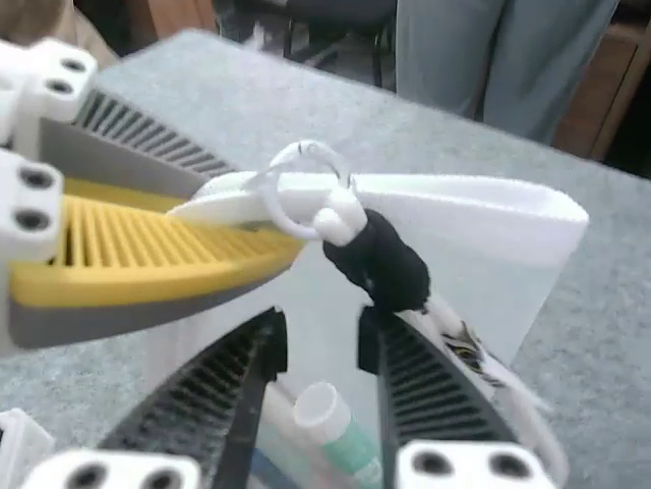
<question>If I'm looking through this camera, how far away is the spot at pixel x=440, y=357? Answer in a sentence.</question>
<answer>It's roughly 10.8 cm from the lens.</answer>
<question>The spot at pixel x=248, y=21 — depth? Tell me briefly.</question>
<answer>Close to 199.4 cm.</answer>
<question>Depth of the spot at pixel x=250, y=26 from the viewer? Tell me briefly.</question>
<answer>Estimated at 199.1 cm.</answer>
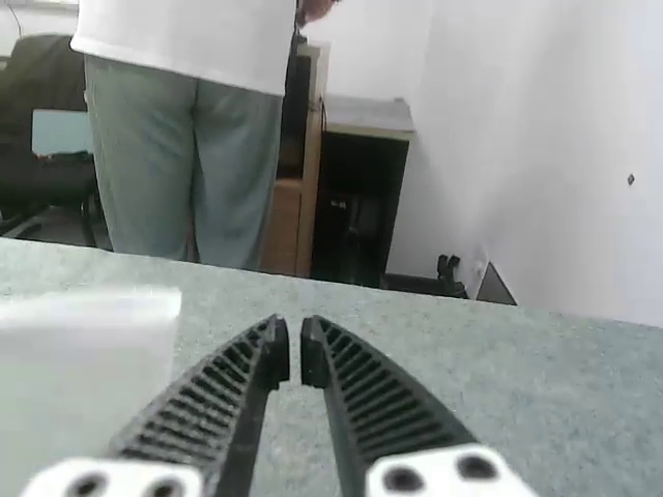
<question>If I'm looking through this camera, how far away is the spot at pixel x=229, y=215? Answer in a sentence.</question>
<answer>It's roughly 95.1 cm from the lens.</answer>
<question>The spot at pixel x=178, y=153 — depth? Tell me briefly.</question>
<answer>Close to 86.4 cm.</answer>
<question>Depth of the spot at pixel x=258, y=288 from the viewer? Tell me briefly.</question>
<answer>Estimated at 55.2 cm.</answer>
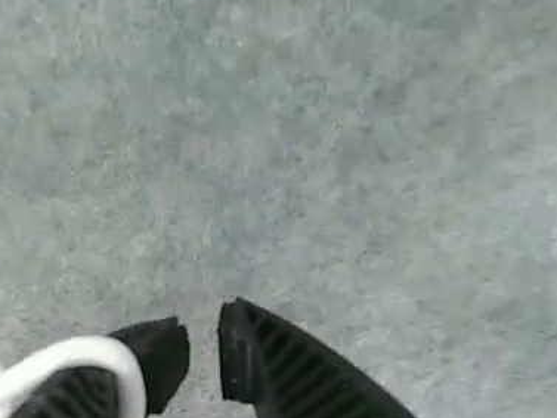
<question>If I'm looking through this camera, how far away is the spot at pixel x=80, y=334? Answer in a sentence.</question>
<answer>It's roughly 22.9 cm from the lens.</answer>
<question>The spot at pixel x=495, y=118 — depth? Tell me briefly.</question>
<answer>Close to 22.1 cm.</answer>
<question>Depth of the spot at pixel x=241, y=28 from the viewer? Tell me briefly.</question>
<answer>Estimated at 20.8 cm.</answer>
